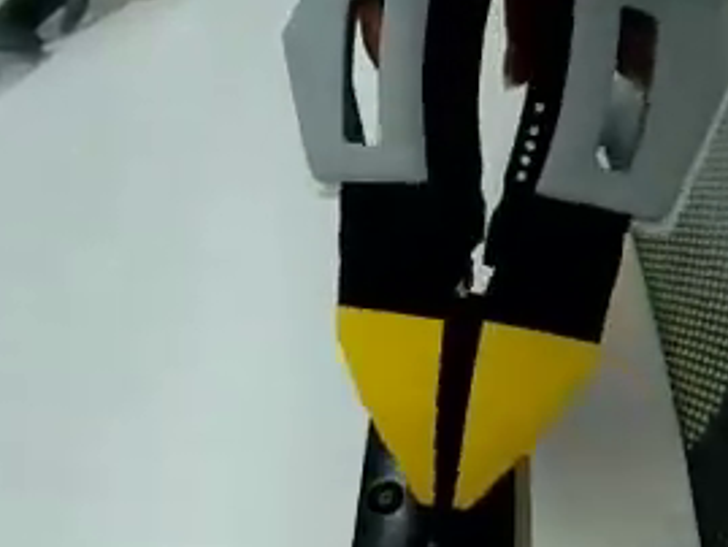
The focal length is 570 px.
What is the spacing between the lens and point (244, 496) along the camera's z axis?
0.149 m

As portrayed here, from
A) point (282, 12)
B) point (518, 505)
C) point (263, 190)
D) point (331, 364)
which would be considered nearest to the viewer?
point (518, 505)

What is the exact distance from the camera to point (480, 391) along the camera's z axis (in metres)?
0.105

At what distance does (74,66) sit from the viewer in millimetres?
409

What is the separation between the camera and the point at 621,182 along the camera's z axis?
8.8 cm

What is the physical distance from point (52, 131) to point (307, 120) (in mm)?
300

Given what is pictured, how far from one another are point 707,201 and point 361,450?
18.2 centimetres

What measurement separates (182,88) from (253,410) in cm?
24.6

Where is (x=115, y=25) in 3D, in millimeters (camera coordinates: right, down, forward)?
(-241, -236, 473)

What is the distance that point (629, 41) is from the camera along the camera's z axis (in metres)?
0.085

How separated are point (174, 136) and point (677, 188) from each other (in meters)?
0.265

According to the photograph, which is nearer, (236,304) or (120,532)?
(120,532)

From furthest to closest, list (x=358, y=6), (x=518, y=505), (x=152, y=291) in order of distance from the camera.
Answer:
(x=152, y=291), (x=518, y=505), (x=358, y=6)

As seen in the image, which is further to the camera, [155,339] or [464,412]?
[155,339]

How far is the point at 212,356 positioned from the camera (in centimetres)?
18.5

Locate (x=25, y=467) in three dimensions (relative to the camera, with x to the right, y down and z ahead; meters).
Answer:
(-0.115, 0.060, 0.159)

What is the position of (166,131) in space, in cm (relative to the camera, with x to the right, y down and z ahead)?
(-11.0, -7.9, 29.8)

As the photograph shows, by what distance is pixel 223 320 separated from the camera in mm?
195

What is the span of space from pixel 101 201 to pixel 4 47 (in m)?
0.293

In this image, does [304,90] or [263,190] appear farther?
[263,190]

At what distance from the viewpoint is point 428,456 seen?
11.6 cm

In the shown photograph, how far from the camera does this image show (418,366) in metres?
0.108

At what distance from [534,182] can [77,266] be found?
0.202 m
